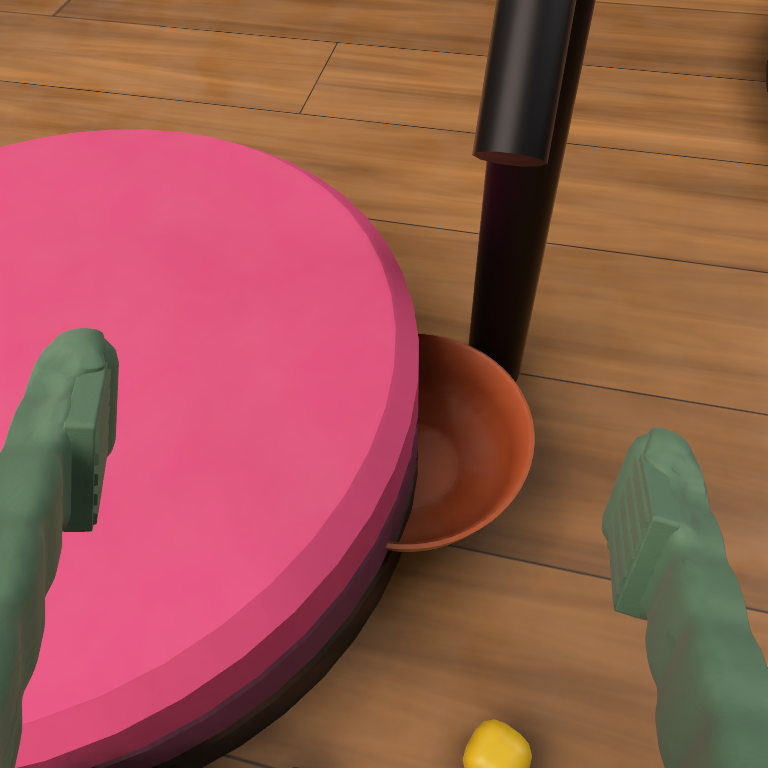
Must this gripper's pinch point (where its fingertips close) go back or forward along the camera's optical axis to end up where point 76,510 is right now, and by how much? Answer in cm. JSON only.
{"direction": "back", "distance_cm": 3.8}

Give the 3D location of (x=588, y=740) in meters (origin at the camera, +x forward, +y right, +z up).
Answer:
(0.335, 0.099, -0.172)

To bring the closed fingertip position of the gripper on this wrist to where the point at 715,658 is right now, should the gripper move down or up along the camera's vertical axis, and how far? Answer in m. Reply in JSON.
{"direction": "down", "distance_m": 0.030}

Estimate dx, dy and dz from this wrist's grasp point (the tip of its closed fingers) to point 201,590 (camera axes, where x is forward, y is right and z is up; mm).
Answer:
(92, -68, -67)

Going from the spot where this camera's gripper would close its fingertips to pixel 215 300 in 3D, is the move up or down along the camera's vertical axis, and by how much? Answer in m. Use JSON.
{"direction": "up", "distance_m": 0.056}

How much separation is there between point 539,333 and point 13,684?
435 mm

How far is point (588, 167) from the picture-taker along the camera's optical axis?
590 mm

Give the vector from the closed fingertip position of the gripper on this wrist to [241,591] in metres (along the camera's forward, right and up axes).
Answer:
(0.091, -0.052, -0.067)

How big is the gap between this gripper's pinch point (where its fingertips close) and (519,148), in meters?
0.081

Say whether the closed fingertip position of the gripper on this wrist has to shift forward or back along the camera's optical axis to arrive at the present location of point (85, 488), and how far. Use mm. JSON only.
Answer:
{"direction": "back", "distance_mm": 40}

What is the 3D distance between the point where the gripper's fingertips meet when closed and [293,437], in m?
0.136

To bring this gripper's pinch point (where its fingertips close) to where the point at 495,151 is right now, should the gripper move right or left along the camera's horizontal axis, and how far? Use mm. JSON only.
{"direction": "right", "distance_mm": 31}

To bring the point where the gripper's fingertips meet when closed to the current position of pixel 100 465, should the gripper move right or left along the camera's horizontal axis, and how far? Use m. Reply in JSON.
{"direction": "left", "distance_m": 0.055}

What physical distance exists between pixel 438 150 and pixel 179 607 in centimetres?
47.0

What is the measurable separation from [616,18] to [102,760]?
78.9cm

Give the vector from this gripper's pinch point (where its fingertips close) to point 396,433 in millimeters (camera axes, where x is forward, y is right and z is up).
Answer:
(138, 8, -9)

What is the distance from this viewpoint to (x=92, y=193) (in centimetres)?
41.2

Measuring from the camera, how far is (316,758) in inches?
13.19

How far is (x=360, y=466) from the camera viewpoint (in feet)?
0.975

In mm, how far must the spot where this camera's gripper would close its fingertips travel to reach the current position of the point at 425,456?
246
